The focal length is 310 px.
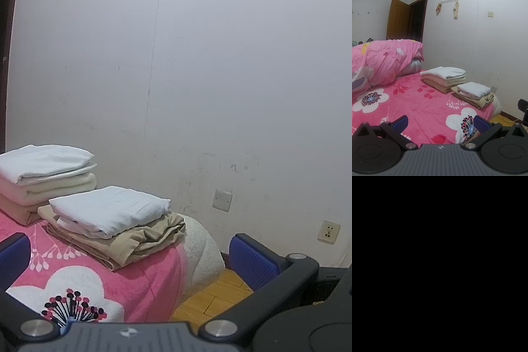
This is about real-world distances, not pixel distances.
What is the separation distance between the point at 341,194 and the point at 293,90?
0.481 meters

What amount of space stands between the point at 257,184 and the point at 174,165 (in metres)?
0.417

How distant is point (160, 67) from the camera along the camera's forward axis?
56.91 inches

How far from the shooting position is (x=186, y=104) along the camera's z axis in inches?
56.29

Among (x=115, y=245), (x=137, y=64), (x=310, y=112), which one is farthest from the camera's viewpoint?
(x=137, y=64)

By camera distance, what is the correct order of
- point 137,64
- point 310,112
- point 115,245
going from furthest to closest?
point 137,64, point 310,112, point 115,245

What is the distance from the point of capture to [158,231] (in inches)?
23.49

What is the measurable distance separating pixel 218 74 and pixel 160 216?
2.939 feet

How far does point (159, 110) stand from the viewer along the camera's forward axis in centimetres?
149.3

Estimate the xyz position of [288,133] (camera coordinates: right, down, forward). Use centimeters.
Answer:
(48.2, -17.5, 125.8)

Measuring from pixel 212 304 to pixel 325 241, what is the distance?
1.863ft

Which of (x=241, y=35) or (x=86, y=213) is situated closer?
(x=86, y=213)

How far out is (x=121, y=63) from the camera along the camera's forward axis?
1.530 m

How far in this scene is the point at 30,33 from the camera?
1.794 m

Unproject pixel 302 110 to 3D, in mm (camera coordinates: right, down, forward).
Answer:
(533, -263, 1213)

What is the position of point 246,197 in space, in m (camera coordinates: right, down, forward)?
(0.321, 0.099, 1.397)

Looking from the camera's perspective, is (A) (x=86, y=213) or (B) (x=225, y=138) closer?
(A) (x=86, y=213)

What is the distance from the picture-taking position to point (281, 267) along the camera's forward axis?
107 mm

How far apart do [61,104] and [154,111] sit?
2.151 ft

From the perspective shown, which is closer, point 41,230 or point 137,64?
point 41,230

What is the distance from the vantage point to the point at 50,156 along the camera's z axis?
690mm

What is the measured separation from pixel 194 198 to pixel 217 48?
0.711 m

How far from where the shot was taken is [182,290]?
2.087 feet
